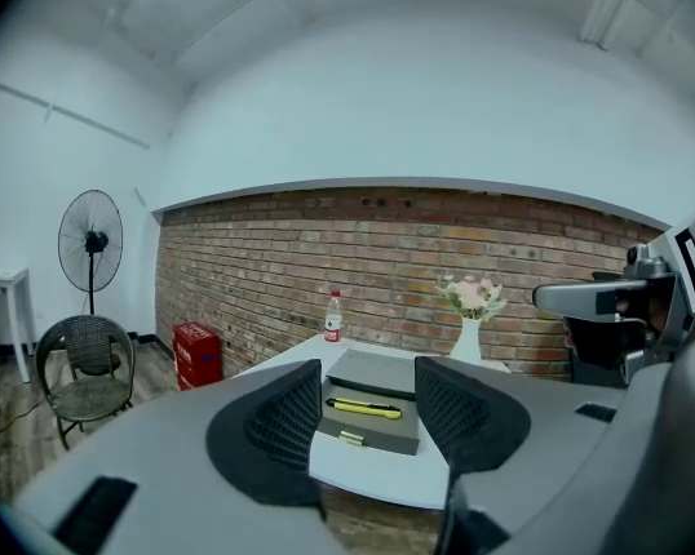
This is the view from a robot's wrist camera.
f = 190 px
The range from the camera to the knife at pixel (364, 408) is 38.2 cm.
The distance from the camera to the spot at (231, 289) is 112.0 cm.
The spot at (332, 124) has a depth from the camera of 73.4 cm.
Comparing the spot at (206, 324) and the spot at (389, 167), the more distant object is the spot at (206, 324).
